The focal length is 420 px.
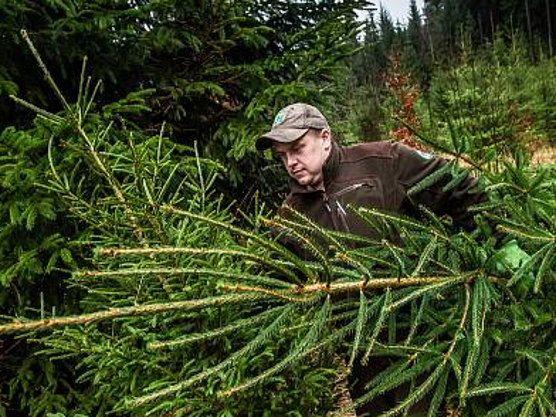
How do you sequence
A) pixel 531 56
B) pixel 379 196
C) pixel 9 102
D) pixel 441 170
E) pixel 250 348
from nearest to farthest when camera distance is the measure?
pixel 250 348
pixel 441 170
pixel 379 196
pixel 9 102
pixel 531 56

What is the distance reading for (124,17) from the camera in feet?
9.96

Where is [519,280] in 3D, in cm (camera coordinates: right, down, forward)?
(83, 25, 137)

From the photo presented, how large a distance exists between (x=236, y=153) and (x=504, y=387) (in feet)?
8.25

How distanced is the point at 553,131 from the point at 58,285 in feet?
38.4

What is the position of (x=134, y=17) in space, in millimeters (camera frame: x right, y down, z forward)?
(-929, -1234, 3040)

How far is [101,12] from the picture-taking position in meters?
2.89

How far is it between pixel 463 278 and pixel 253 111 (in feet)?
7.77

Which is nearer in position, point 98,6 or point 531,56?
point 98,6

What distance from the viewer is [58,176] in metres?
2.30

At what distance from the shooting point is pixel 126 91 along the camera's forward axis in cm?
360

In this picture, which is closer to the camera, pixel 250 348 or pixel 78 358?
pixel 250 348

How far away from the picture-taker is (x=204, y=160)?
2457 mm

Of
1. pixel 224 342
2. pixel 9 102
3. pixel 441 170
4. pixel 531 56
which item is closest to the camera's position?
pixel 441 170

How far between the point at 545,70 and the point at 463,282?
46.0ft

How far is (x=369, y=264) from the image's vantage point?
1.46 meters

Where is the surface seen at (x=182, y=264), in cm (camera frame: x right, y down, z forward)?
(-38, 24, 174)

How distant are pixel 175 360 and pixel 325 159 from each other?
1.24 metres

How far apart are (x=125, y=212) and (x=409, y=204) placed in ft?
4.50

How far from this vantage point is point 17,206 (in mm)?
2343

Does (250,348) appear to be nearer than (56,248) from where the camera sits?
Yes

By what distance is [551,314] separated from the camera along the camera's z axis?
1296 mm

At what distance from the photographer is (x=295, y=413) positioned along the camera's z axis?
1767 mm
